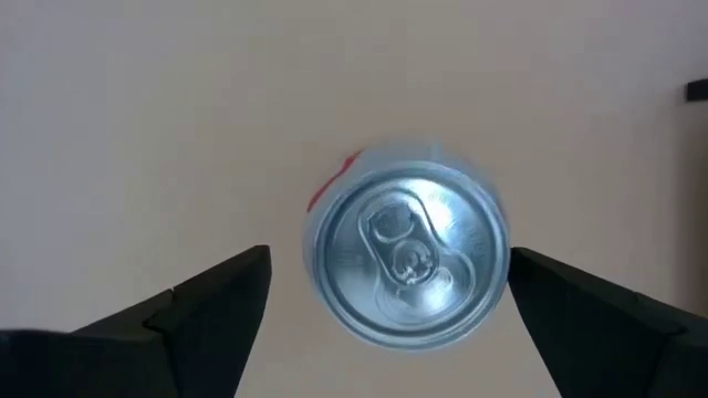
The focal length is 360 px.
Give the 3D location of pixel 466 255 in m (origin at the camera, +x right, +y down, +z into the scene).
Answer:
(0.030, 0.015, 0.099)

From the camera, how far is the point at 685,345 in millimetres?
56

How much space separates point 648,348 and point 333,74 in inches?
7.47

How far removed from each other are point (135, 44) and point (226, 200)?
106 millimetres

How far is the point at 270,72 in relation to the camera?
21.0 centimetres

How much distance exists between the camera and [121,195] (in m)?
0.222

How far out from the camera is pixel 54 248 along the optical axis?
0.749ft

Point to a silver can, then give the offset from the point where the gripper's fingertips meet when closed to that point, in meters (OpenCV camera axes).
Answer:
(408, 254), offset (0.003, -0.004, -0.011)

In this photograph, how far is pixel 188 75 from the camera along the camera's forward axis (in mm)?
211

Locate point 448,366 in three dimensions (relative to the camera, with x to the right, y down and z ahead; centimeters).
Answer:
(5.8, 10.6, 22.7)

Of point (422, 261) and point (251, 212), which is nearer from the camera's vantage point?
point (422, 261)

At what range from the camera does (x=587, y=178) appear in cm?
21.1

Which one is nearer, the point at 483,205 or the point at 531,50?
the point at 483,205

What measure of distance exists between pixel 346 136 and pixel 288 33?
68 millimetres

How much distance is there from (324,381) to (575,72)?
244 mm

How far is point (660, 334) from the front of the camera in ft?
0.193

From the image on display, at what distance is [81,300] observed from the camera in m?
0.232

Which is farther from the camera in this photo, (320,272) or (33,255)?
(33,255)
